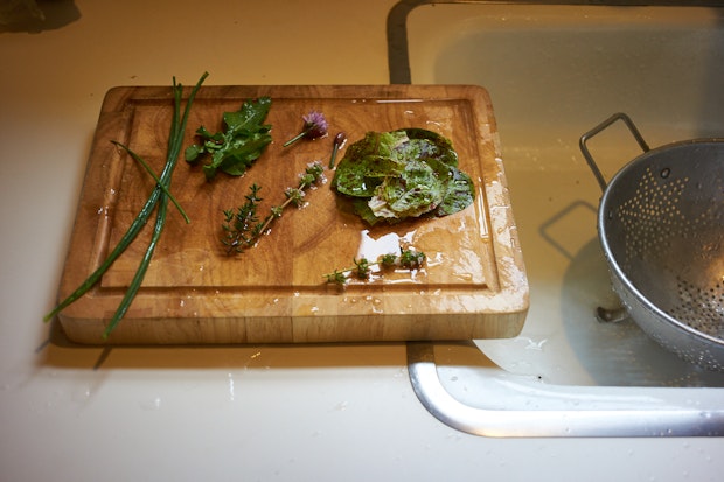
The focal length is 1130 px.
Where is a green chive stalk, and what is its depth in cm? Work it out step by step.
Pixel: (141, 215)
Edge pixels: (104, 336), (207, 72)
Size in the image = sqrt((207 - 104)^2 + (336 - 72)^2) = 283 px
True size ≈ 25.5 cm
Depth = focal length * true size / size in the image = 1130 * 25.5 / 283 = 101.8 cm
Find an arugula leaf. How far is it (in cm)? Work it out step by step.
Pixel: (234, 140)
Edge pixels: (202, 167), (270, 106)
Size in the image = sqrt((270 - 202)^2 + (167 - 106)^2) = 91 px
True size ≈ 8.5 cm
Depth = focal length * true size / size in the image = 1130 * 8.5 / 91 = 105.5 cm
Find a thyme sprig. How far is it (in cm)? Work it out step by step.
Pixel: (381, 262)
Edge pixels: (322, 277), (425, 256)
Size in the image = sqrt((425 - 322)^2 + (277 - 256)^2) = 105 px
True size ≈ 9.1 cm
Depth = focal length * true size / size in the image = 1130 * 9.1 / 105 = 97.9 cm
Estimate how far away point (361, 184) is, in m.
1.03
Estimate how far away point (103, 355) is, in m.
0.98
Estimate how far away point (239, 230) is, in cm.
100.1
